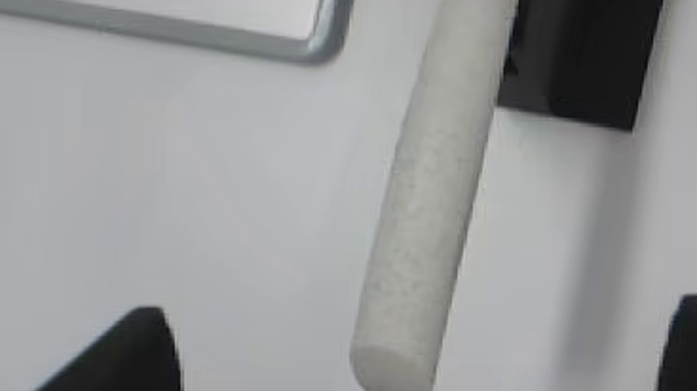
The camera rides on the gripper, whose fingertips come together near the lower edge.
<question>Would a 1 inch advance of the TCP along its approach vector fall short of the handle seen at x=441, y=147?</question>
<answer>Yes</answer>
